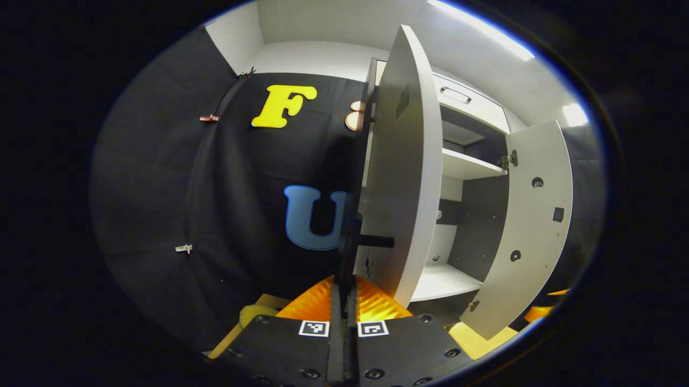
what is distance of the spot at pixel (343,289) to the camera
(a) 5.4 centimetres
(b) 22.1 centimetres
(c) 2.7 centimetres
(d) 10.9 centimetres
d
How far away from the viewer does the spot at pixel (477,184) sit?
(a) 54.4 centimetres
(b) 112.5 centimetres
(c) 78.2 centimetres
a
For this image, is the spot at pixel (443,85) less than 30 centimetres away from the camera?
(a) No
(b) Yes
a
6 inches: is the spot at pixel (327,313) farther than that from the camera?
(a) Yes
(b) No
b
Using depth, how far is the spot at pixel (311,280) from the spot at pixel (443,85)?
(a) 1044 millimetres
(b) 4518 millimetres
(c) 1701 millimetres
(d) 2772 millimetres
a
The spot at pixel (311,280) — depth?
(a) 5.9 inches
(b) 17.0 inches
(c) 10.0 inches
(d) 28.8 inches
d
